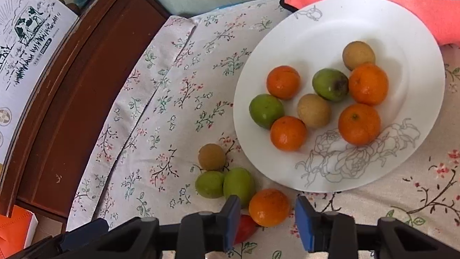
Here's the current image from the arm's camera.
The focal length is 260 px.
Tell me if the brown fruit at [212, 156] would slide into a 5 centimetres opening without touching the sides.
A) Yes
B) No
A) Yes
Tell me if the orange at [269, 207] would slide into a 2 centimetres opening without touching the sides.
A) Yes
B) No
B) No
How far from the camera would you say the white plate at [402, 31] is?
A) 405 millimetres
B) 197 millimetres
B) 197 millimetres
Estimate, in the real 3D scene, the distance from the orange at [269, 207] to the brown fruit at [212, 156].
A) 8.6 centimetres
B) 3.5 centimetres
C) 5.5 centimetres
A) 8.6 centimetres
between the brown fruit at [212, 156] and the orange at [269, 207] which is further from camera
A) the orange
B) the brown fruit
B) the brown fruit
